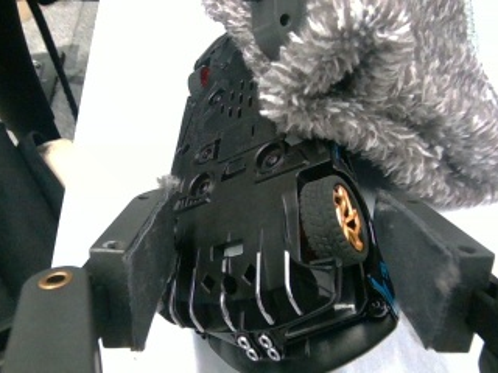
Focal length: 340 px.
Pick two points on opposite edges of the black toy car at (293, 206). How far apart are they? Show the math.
Physical size ~ 5.2 cm
Edge pixels: (177, 199), (368, 211)
Size in the image = sqrt((368 - 177)**2 + (211 - 199)**2) = 191 px
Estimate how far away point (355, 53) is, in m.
0.086
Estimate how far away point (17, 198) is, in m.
0.240
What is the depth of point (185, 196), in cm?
9.9
